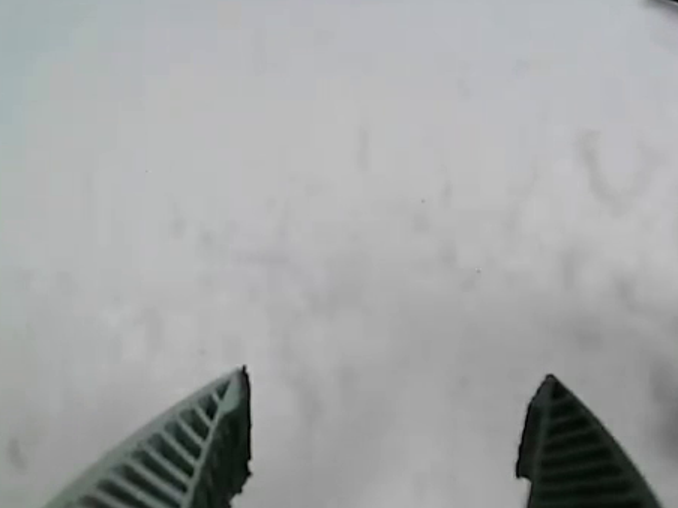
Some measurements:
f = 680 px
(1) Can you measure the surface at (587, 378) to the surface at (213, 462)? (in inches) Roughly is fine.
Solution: Roughly 5 in
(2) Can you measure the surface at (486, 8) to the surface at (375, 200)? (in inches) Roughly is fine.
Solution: Roughly 4 in
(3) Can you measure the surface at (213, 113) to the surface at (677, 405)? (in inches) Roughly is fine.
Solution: Roughly 7 in
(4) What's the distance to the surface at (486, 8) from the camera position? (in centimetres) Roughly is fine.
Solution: Roughly 26 cm
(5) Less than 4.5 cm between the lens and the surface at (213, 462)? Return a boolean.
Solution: False
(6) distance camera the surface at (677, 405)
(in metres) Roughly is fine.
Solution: Roughly 0.17 m
